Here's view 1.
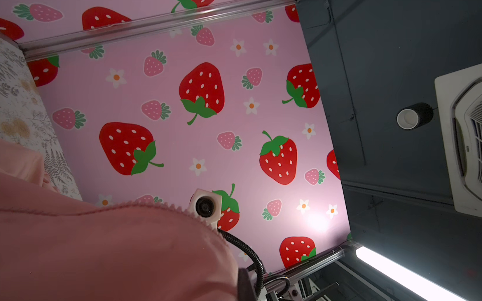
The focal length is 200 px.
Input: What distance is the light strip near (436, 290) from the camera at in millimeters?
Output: 558 millimetres from the camera.
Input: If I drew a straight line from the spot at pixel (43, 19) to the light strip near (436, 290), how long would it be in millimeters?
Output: Looks like 1311 millimetres.
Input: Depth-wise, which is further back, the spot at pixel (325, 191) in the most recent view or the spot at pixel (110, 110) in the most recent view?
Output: The spot at pixel (325, 191) in the most recent view is further.
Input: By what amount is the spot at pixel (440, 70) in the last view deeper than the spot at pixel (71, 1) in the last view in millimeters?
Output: Just about 1180 millimetres.
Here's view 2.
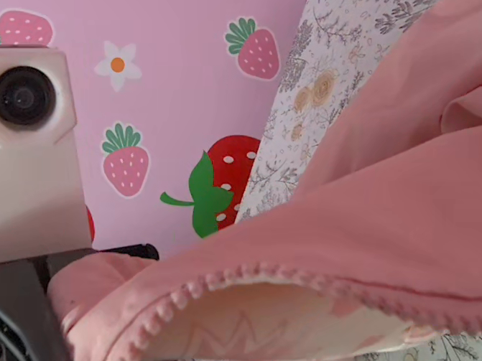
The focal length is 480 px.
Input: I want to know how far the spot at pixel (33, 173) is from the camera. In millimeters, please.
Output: Looks like 171 millimetres.
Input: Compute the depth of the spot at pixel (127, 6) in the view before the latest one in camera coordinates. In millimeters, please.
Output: Approximately 600 millimetres.
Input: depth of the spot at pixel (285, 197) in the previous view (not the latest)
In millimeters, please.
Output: 793 millimetres or so.
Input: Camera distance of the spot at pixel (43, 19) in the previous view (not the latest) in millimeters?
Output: Estimated at 537 millimetres.
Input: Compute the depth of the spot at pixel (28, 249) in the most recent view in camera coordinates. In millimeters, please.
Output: It's roughly 181 millimetres from the lens.
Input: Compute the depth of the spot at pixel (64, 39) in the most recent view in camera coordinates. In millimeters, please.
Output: That's 601 millimetres.
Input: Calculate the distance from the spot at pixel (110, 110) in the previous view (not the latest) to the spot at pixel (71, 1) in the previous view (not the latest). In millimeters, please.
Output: 272 millimetres
